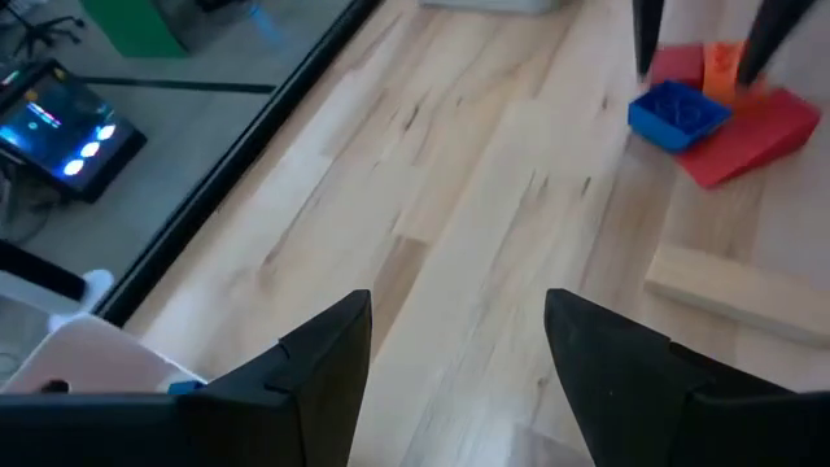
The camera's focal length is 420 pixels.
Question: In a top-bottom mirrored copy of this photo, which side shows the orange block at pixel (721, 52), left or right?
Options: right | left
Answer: right

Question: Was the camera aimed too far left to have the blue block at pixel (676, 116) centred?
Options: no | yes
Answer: yes

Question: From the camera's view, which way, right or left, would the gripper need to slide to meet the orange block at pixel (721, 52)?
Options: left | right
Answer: right

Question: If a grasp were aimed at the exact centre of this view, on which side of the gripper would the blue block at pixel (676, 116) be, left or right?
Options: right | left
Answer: right

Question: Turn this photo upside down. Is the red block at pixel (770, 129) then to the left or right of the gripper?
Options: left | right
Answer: left

